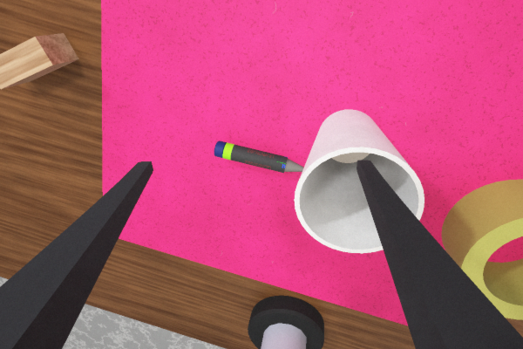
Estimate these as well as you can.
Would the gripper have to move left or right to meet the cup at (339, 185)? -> Right
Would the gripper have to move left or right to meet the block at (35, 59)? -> Left
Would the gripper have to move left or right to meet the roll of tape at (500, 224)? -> Right
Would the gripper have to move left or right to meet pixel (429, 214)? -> Right
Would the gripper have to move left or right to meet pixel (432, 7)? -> Right
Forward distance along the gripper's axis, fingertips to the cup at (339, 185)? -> 91 mm
